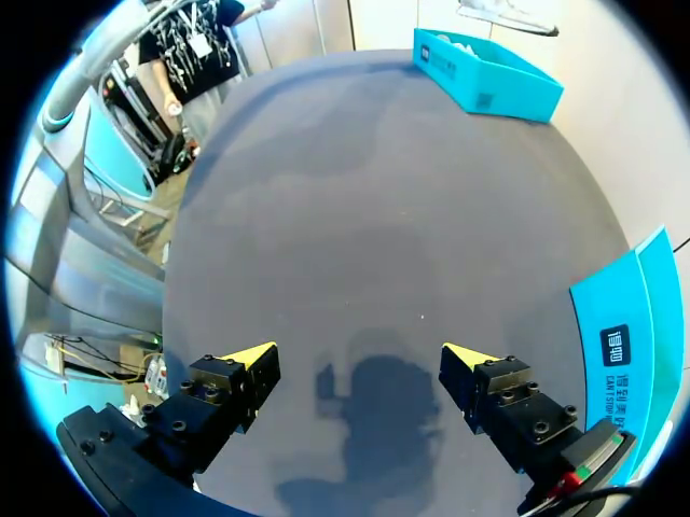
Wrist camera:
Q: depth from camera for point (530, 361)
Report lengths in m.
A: The distance from the camera to point (530, 361) is 0.208 m.
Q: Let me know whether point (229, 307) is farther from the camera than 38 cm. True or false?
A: false
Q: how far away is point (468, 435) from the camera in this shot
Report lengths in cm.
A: Looking through the camera, point (468, 435) is about 18.7 cm away.
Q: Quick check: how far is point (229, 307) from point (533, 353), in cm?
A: As the crow flies, point (229, 307) to point (533, 353) is 40.6 cm.
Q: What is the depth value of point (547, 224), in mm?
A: The distance from the camera to point (547, 224) is 271 mm.
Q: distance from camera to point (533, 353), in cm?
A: Relative to the camera, point (533, 353) sits at a depth of 21.1 cm.
